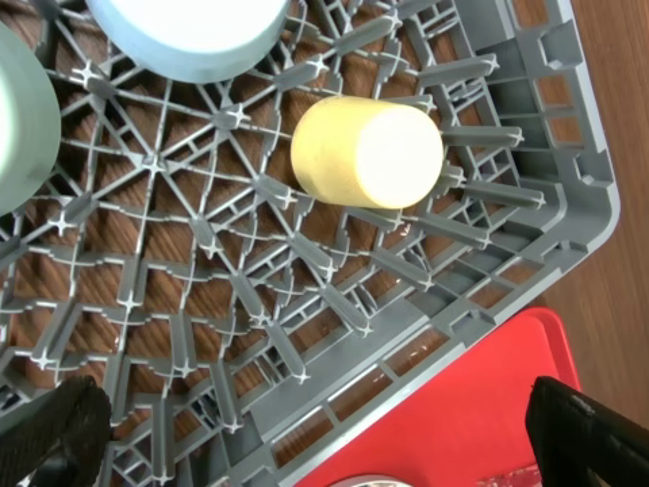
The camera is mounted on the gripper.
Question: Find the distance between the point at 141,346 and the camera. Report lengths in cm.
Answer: It's roughly 32.7cm from the lens.

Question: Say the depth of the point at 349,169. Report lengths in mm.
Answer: 244mm.

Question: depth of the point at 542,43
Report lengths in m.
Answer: Approximately 0.303m.

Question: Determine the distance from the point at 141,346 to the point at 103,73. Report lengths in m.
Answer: Approximately 0.193m.

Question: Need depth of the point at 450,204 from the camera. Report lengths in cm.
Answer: It's about 39.2cm away.

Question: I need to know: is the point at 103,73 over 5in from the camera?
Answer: Yes.

